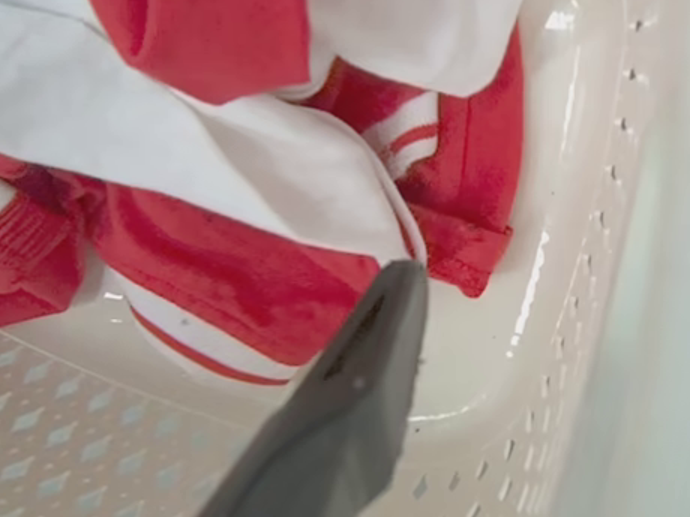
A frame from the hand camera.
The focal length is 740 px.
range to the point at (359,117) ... 21.9 cm.
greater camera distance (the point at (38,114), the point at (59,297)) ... The point at (59,297).
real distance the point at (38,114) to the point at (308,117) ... 6.6 cm.
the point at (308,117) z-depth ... 20.9 cm.
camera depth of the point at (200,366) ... 27.9 cm.
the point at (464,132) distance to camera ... 21.8 cm.
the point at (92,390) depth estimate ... 29.0 cm.
